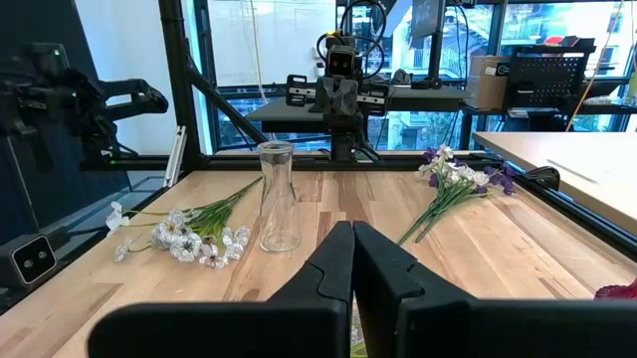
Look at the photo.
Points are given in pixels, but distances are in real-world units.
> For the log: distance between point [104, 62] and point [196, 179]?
The distance is about 249.5 cm.
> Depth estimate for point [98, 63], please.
Looks like 249.3 cm.
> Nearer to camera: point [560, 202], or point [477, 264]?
Point [477, 264].
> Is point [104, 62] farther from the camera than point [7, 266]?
yes
